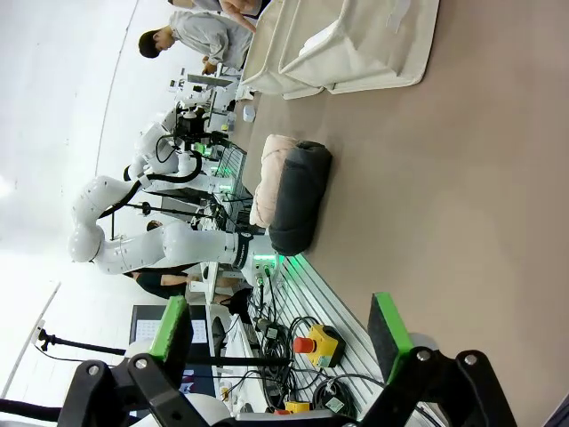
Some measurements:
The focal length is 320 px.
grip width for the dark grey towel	7.6 centimetres
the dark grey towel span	20.4 centimetres
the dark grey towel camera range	53.4 centimetres
